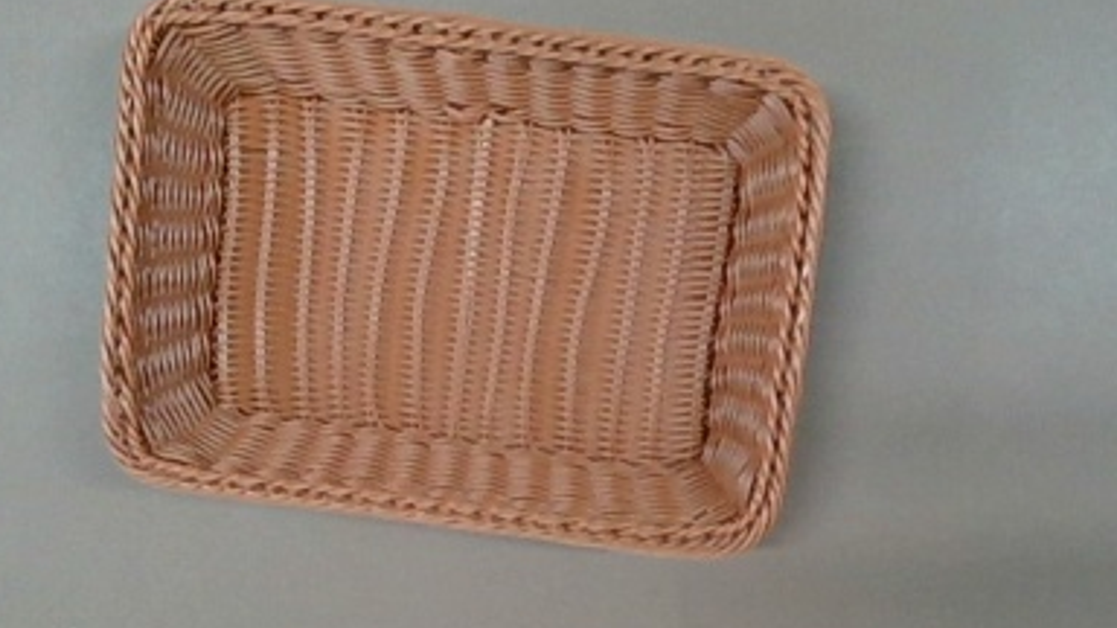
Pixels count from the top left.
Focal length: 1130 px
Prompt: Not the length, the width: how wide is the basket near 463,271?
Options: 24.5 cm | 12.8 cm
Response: 24.5 cm

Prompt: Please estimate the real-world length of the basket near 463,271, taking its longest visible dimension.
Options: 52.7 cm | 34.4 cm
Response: 34.4 cm

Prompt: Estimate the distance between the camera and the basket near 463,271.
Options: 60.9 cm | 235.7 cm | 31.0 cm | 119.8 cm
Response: 60.9 cm

